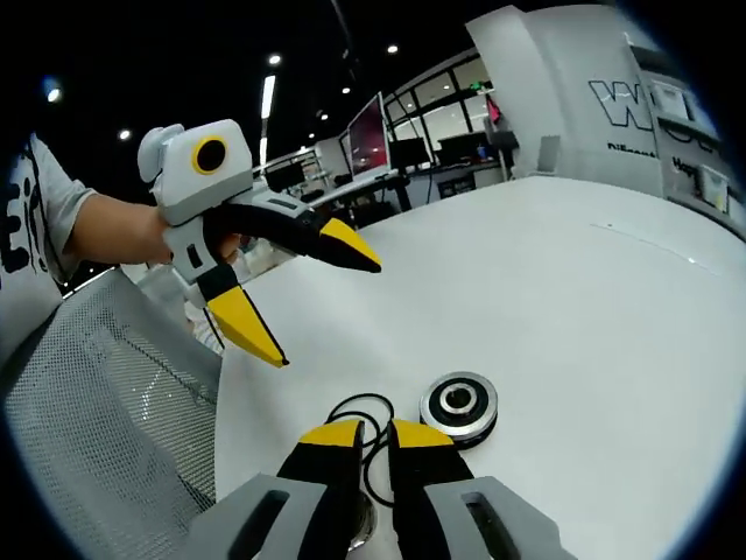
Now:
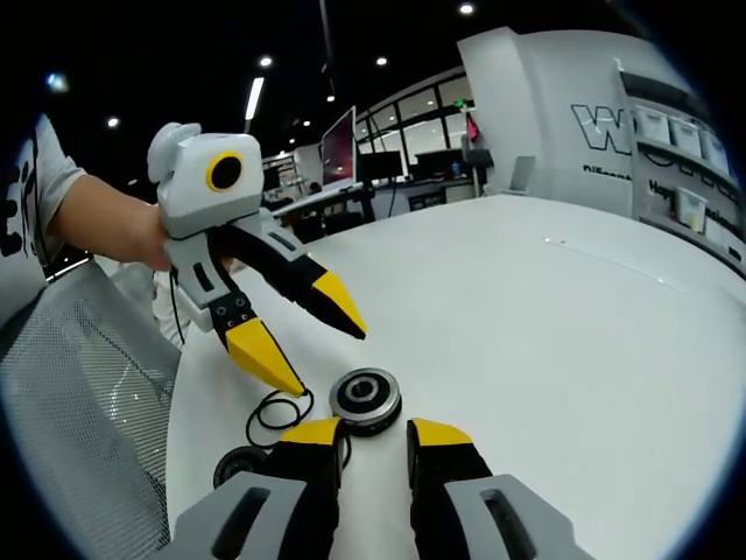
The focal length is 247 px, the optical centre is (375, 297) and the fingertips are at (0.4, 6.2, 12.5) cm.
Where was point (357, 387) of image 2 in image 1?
[452, 396]
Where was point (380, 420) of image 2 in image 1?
[480, 432]
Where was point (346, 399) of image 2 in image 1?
[441, 410]
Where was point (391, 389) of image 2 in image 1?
[487, 396]
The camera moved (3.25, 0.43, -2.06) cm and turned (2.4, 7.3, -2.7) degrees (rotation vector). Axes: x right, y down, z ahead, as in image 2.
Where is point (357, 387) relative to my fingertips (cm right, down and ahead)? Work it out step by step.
Match in image 1: (452, 396)
Lens distortion: too large to triangulate
Depth ≈ 13.8 cm
Right of the camera ≈ -1.1 cm
Down from the camera ≈ 5.3 cm
Offset = (right, down, depth) - fingertips = (-1.1, 5.3, 13.8) - (0.4, 6.2, 12.5) = (-1.5, -0.9, 1.3) cm
Is that point where the fingertips would close? maybe
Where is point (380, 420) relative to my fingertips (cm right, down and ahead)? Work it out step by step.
Match in image 1: (480, 432)
Lens distortion: too large to triangulate
Depth ≈ 12.3 cm
Right of the camera ≈ 0.3 cm
Down from the camera ≈ 6.7 cm
Offset = (right, down, depth) - fingertips = (0.3, 6.7, 12.3) - (0.4, 6.2, 12.5) = (-0.1, 0.5, -0.2) cm
Is that point where the fingertips would close? yes
